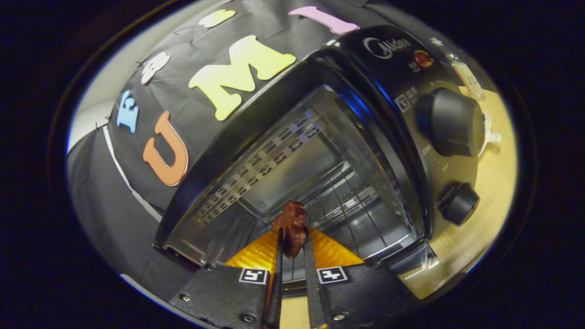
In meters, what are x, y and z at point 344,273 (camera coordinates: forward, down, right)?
(0.052, 0.062, 0.025)

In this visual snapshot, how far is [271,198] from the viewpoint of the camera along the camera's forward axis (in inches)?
13.02

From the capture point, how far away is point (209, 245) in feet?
0.572

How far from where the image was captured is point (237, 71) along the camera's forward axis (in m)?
0.408

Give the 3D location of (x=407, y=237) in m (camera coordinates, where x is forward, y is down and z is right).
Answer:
(0.088, 0.074, 0.103)

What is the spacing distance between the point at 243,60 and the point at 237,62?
2.4 centimetres

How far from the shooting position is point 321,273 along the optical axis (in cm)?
5.5

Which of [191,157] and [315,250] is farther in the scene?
[191,157]

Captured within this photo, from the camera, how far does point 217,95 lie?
0.433 metres

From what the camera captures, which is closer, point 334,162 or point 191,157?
point 334,162

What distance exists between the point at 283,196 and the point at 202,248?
211 mm

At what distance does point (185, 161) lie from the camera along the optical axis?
19.37 inches

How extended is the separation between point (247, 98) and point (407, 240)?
0.539 meters

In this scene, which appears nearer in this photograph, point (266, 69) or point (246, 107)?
point (246, 107)

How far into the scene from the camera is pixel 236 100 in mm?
440

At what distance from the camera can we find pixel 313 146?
0.290m

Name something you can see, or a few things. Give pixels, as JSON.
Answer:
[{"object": "wire rack", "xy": [350, 208]}, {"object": "light wooden tabletop", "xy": [496, 184]}, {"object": "smaller knob", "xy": [459, 203]}, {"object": "control panel", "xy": [430, 118]}, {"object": "small red indicator", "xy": [422, 58]}, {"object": "large knob", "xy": [453, 122]}]

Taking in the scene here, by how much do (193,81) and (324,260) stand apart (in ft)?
2.301
